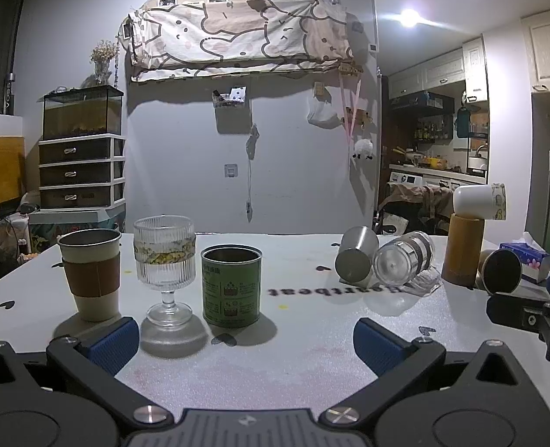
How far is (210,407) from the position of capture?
0.745 feet

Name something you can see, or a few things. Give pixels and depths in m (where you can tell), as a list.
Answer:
- white cup [480, 201]: 0.466 m
- steel cup [356, 259]: 0.493 m
- dark metal cup [502, 271]: 0.449 m
- upright bamboo cup [463, 251]: 0.491 m
- ribbed stemmed glass [165, 267]
- green tin [232, 286]: 0.348 m

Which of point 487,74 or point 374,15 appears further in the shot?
point 487,74

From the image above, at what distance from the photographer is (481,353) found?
0.076 metres

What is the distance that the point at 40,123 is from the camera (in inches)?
44.67

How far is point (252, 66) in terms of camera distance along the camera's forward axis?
119.5 cm

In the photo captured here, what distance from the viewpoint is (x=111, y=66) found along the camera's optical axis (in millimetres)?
1122

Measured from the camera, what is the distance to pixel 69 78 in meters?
1.120

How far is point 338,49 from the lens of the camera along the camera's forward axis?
119.7 cm

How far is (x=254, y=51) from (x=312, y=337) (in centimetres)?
117.6

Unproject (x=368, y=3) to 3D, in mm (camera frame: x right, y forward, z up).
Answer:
(453, 1216, 1021)

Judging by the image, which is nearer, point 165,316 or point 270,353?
point 270,353

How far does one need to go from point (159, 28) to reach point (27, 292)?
1.182 metres

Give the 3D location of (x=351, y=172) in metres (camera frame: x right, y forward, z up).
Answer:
(0.331, 1.367, 0.219)

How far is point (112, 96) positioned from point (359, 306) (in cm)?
115.5

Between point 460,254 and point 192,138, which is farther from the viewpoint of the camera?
point 192,138

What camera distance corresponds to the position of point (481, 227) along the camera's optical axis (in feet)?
1.573

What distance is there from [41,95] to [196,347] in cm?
144.5
